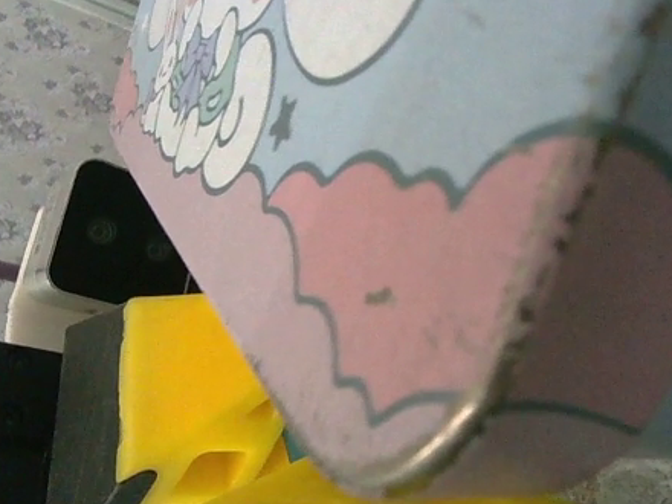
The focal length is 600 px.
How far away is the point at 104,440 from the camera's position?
103mm

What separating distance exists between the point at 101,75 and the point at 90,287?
0.637 metres

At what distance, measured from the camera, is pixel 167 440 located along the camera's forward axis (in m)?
0.096

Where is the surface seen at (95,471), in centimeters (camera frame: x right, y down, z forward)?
(-4.0, 3.7, 10.2)

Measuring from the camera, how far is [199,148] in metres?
0.087

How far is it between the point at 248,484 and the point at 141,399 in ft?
0.104

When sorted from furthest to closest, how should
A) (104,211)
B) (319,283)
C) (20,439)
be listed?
1. (104,211)
2. (20,439)
3. (319,283)

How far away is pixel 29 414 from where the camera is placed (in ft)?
0.444

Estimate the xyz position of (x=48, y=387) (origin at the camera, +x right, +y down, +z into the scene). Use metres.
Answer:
(-0.066, 0.031, 0.141)

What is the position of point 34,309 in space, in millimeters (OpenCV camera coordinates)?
(-81, 15, 165)

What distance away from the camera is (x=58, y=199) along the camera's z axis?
170mm

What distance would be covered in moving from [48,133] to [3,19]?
0.434 ft

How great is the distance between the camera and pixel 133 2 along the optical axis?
722mm

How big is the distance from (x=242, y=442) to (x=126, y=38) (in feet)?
2.413

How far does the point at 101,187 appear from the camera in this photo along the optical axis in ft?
0.549

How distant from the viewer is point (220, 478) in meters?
0.102

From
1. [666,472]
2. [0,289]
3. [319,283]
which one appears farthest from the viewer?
[0,289]

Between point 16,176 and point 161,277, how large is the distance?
588 mm

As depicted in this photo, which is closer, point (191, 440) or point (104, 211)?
point (191, 440)

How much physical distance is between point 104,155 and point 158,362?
66.9cm

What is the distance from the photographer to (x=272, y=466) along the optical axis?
0.104m

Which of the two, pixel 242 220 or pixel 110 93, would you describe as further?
pixel 110 93

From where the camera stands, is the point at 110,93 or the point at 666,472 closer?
the point at 666,472
